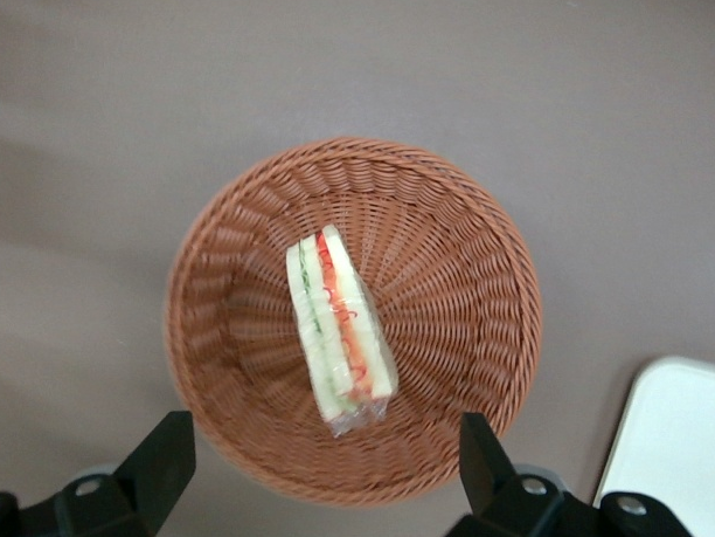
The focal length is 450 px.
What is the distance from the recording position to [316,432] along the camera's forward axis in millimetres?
398

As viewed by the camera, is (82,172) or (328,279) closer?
(328,279)

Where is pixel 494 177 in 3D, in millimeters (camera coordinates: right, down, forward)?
(119, -79, 392)

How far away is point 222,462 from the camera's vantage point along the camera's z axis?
0.419 meters

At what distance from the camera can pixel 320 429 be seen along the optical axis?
1.311 ft

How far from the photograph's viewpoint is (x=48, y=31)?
376 mm

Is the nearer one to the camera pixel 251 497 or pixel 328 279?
pixel 328 279

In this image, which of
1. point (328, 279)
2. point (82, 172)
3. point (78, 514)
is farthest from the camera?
point (82, 172)

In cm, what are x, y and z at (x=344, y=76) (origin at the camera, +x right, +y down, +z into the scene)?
(-1.1, -16.1, 38.2)

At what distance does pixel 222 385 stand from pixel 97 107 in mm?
256

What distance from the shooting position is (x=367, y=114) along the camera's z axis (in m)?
0.385

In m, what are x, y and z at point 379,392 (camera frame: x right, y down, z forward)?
(0.013, 0.077, 0.282)

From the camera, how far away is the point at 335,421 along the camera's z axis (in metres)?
0.286

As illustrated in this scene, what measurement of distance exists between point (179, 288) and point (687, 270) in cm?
43.9

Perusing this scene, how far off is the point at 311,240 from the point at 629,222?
0.933ft

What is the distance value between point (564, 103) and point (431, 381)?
266mm

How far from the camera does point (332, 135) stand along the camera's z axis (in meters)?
0.387

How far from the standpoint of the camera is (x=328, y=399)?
285mm

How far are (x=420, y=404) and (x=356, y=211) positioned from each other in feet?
0.581

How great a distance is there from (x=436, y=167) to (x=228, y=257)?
0.181 meters

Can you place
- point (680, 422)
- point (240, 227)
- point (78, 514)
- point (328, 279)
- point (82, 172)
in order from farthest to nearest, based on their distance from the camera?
point (680, 422), point (82, 172), point (240, 227), point (328, 279), point (78, 514)

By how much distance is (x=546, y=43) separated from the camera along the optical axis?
1.246 ft

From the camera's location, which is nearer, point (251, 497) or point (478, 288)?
point (478, 288)
